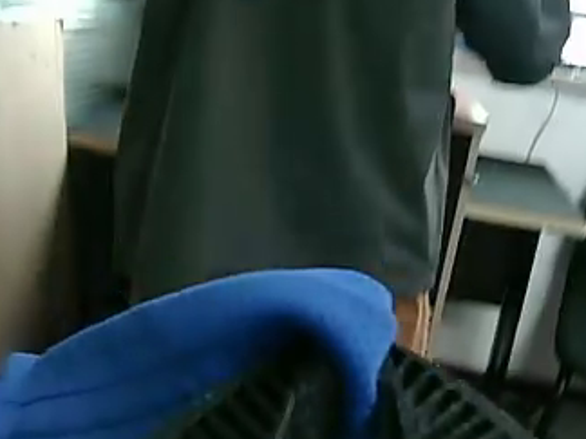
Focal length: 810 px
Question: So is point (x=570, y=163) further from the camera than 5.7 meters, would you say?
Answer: No.

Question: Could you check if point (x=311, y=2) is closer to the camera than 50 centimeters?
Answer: No.

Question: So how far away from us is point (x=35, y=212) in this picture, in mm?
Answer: 2166 millimeters.

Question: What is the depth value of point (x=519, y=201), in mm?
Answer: 2078 millimeters.

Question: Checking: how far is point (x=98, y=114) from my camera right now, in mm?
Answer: 2444 millimeters.

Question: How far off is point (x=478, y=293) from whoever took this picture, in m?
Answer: 2.313 meters.

